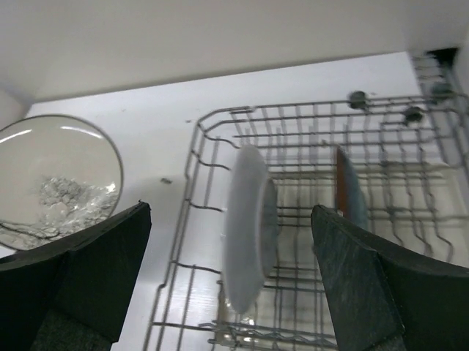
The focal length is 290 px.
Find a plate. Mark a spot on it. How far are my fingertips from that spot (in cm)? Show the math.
Where the fingertips would meet: pixel (229, 210), depth ~ 14.9 cm
Plate: pixel (251, 227), depth ~ 30.7 cm
Ahead = object depth - fingertip depth = 30.7 - 14.9 = 15.8 cm
Right of the fingertips ~ 1.7 cm
Down from the fingertips ~ 3.8 cm
Straight-line distance = sqrt(ahead**2 + right**2 + down**2) = sqrt(15.8**2 + 1.7**2 + 3.8**2) = 16.3 cm
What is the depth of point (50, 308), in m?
0.071
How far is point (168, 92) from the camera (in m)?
0.784
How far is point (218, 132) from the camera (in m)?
0.676
